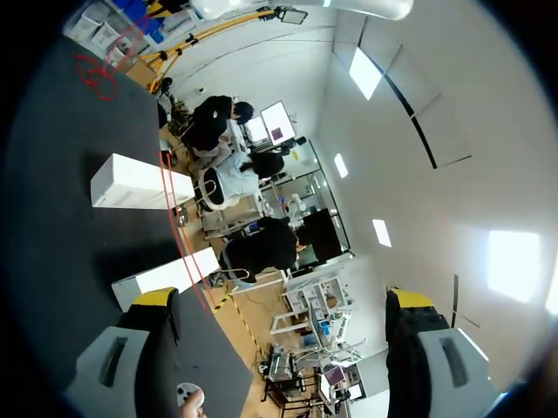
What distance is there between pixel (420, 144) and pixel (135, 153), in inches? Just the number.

91.4

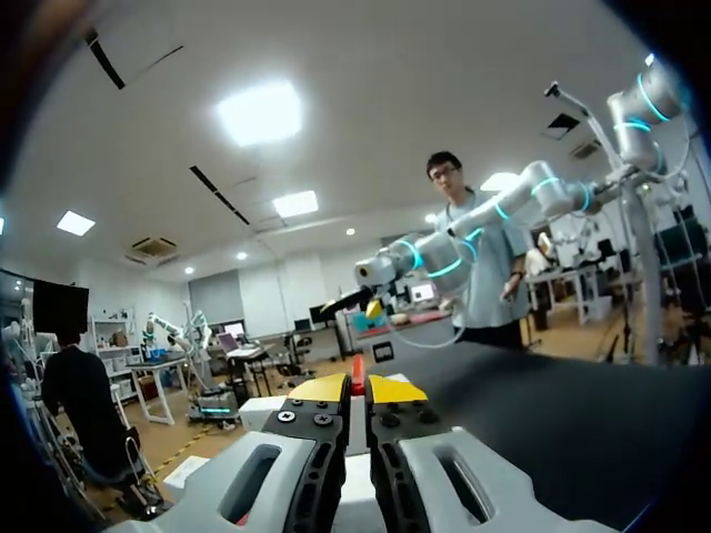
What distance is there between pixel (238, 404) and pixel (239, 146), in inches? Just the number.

106.5

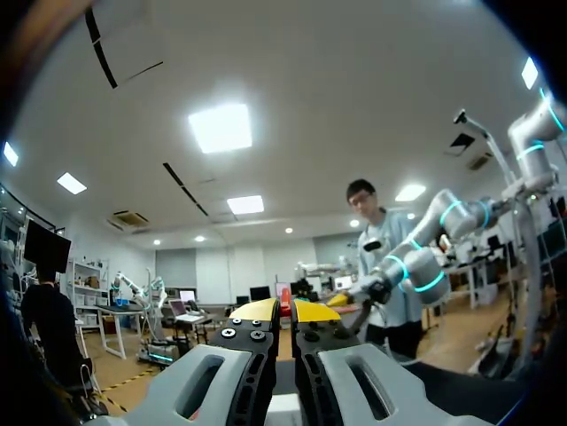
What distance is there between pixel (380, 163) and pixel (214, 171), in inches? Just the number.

97.8

